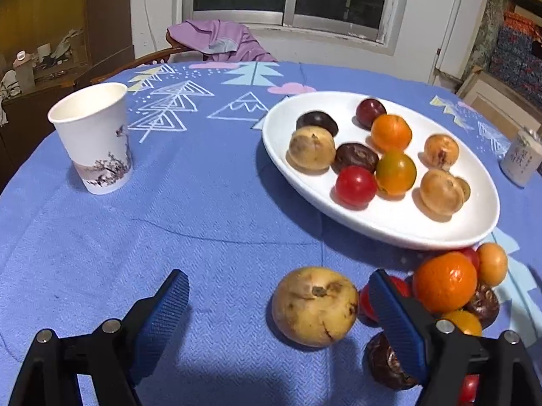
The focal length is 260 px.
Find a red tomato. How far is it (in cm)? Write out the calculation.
Location: (355, 185)
Edges: (337, 176), (372, 199)
Apparent size = sqrt((372 - 337)^2 + (199 - 176)^2) = 42 px
Real size: about 3.2 cm
Distance from the camera = focal length * real size / apparent size = 260 * 3.2 / 42 = 19.8 cm
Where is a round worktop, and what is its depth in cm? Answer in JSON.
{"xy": [111, 247], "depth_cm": 16.2}
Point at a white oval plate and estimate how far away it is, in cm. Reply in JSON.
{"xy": [443, 231], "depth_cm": 19.6}
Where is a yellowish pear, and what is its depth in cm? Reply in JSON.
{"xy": [315, 306], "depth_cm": 11.9}
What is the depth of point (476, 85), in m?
1.062
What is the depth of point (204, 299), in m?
0.148
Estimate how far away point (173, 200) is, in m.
0.203
